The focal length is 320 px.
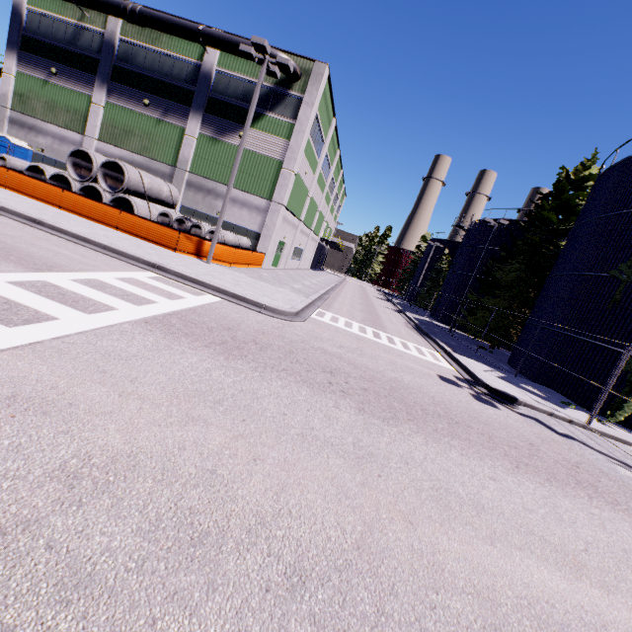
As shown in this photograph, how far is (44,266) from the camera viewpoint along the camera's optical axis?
7.91 metres

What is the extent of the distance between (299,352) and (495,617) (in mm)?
6125

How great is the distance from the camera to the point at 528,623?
9.64 feet

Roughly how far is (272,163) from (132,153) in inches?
447

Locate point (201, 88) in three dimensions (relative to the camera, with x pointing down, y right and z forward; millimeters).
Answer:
(-16894, -8465, 23453)

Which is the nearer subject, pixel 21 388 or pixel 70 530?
pixel 70 530

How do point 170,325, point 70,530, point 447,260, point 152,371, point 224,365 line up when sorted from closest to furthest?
point 70,530
point 152,371
point 224,365
point 170,325
point 447,260

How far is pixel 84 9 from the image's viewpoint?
23.9 m

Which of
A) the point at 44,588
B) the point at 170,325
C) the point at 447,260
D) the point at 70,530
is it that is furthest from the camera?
the point at 447,260

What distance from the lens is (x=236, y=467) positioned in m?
3.56

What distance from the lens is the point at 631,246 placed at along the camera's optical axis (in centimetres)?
1408

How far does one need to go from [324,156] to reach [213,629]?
113 feet

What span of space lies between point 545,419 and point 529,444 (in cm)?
326

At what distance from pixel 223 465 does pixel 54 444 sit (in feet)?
5.29

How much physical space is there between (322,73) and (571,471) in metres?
26.1

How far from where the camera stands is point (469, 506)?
4387mm

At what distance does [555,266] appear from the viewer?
1952 cm

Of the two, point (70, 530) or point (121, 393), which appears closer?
point (70, 530)

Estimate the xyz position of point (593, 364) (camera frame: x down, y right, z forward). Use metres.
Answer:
(2.18, 12.41, 14.11)

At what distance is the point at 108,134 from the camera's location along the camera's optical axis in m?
25.0

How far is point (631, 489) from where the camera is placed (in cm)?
712

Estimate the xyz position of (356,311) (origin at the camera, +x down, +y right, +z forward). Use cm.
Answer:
(-29, 268, 2067)

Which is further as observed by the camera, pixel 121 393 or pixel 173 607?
pixel 121 393
